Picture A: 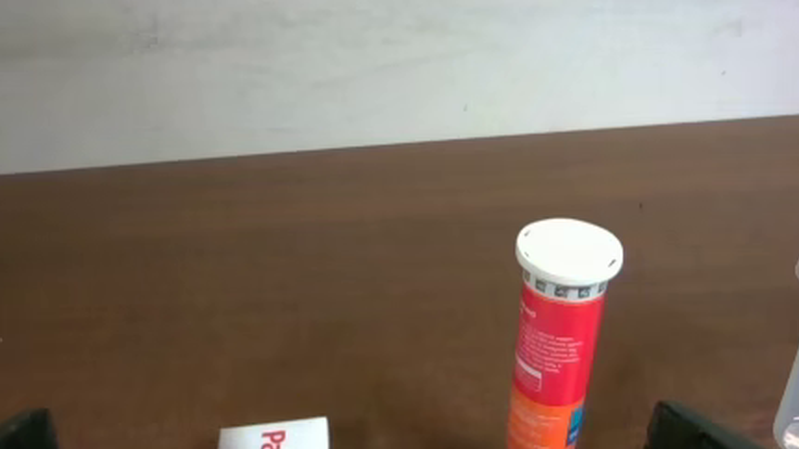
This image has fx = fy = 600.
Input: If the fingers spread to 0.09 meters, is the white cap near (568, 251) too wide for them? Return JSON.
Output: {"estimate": false}
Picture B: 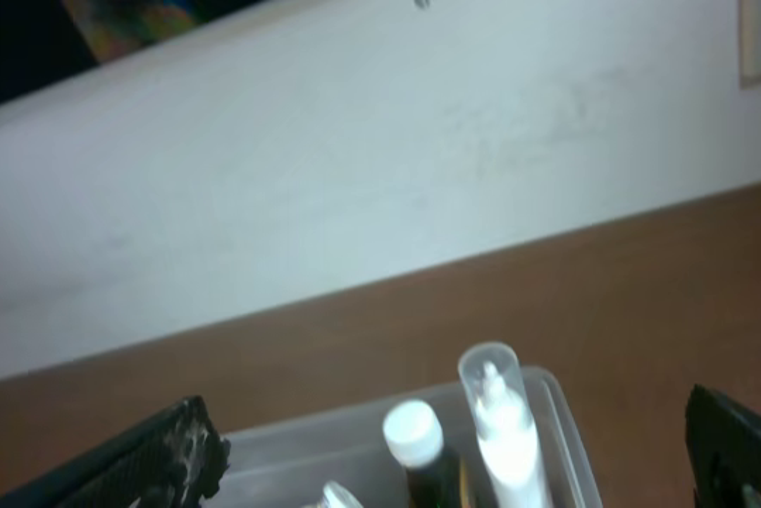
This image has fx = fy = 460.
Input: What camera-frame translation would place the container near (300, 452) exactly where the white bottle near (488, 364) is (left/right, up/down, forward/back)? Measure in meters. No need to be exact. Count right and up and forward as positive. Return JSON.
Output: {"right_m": 0.12, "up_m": 0.08, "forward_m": -0.09}
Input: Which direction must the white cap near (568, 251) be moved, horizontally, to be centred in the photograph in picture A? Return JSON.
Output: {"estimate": "left"}
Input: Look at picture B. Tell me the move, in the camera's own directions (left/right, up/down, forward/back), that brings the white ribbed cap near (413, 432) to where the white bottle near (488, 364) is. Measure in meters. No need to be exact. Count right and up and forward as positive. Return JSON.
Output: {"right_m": 0.04, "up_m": 0.04, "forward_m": -0.02}
